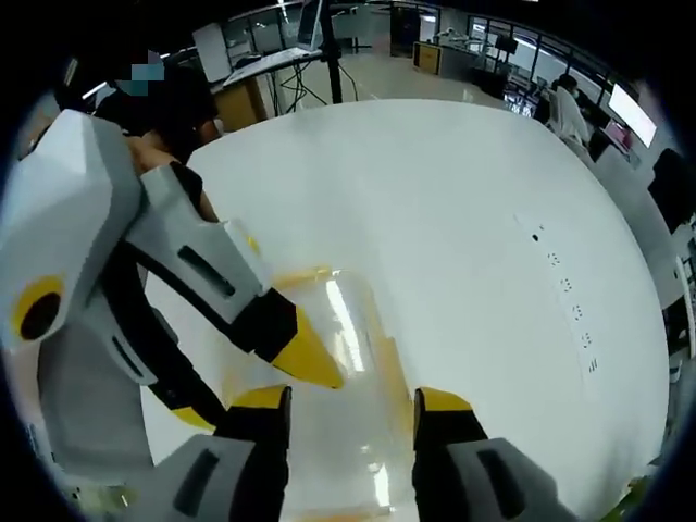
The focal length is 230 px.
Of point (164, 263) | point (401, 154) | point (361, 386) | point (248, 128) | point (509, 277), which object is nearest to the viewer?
point (164, 263)

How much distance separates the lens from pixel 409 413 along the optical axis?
17.1 centimetres

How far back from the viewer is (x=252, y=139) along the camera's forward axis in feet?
1.291

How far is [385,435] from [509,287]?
203 mm

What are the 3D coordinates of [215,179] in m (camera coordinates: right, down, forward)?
(-0.244, -0.185, 0.338)

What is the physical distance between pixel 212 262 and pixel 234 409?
0.187 ft

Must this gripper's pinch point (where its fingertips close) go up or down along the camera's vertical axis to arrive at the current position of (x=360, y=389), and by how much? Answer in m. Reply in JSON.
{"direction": "down", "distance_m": 0.040}

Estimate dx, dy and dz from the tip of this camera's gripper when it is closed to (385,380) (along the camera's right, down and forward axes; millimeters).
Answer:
(20, 32, 58)

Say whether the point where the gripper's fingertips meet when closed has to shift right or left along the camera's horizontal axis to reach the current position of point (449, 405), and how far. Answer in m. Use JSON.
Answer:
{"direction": "right", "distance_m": 0.032}

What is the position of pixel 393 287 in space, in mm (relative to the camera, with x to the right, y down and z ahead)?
(43, 7, 224)

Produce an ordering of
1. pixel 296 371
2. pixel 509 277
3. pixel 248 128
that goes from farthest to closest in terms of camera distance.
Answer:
1. pixel 248 128
2. pixel 509 277
3. pixel 296 371

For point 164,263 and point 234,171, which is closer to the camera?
point 164,263

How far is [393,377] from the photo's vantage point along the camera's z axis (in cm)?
18.7

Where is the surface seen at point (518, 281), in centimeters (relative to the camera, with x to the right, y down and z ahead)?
(19.9, 0.0, 21.7)

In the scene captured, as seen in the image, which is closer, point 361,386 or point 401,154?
point 361,386

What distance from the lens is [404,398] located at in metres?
0.177

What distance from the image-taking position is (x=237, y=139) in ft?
1.338

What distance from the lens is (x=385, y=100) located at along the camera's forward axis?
453 mm

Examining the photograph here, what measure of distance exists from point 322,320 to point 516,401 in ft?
0.712

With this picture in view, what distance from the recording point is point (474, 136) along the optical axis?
364mm

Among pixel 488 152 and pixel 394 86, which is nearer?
pixel 488 152

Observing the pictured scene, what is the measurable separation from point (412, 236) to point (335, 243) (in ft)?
0.288

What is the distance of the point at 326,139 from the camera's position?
359 mm

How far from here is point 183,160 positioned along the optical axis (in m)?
0.619

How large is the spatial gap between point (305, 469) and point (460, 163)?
0.458 metres

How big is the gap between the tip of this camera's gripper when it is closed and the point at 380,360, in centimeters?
7.1

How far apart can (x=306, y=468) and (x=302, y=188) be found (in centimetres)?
33.1
